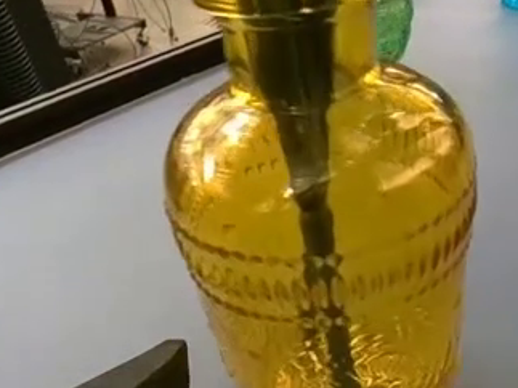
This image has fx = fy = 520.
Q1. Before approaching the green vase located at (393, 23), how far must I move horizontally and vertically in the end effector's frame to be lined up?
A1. 1.4 in to the right / 3.5 in up

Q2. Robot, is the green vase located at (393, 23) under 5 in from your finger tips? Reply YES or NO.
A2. NO

